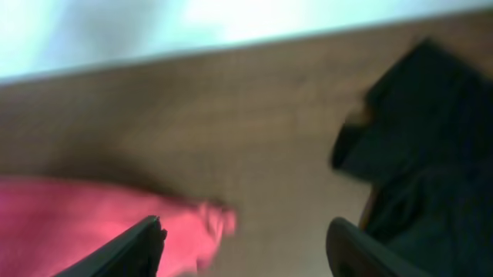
**Question:** I need to line up with the fabric at pixel (64, 215). How far sideways?
**Answer:** For the fabric at pixel (64, 215): 189 millimetres left.

**Question:** Tool tip moves 98 millimetres along its heading. Still short of the dark garment at pixel (420, 153) afterwards?
**Answer:** Yes.

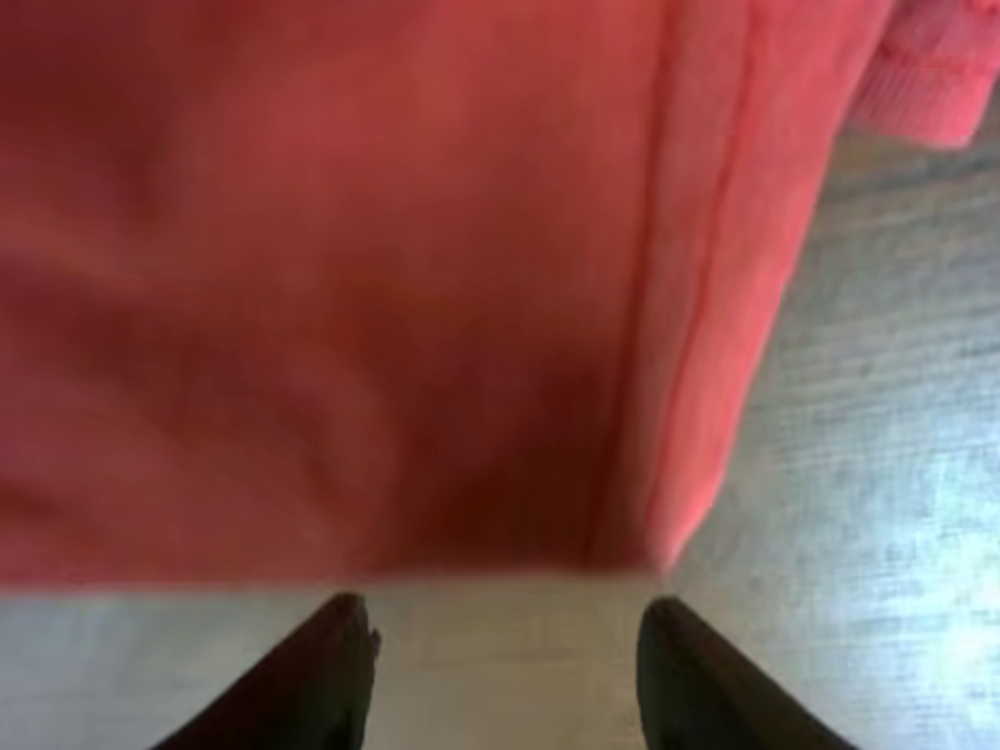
**Question:** I need to line up with the fabric at pixel (313, 271). How far sideways?
**Answer:** For the fabric at pixel (313, 271): 31 millimetres left.

**Question:** Tool tip moves 70 millimetres along its heading. Still short of the fabric at pixel (313, 271) afterwards?
**Answer:** No.

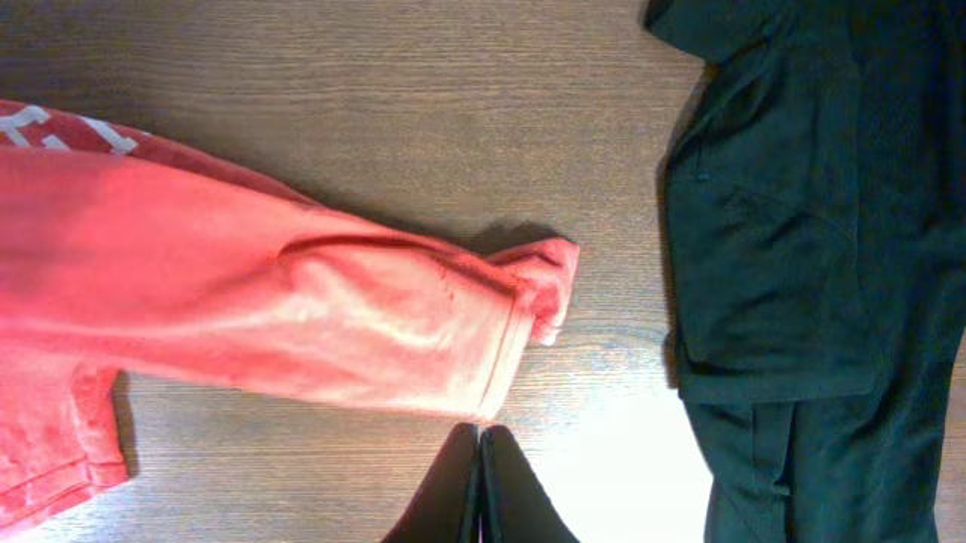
**Question:** I need to line up with the dark garment at pixel (817, 166). How far sideways?
**Answer:** For the dark garment at pixel (817, 166): 235 millimetres right.

**Question:** Tool tip moves 70 millimetres along its heading. Still short of the fabric at pixel (186, 276) afterwards?
**Answer:** Yes.

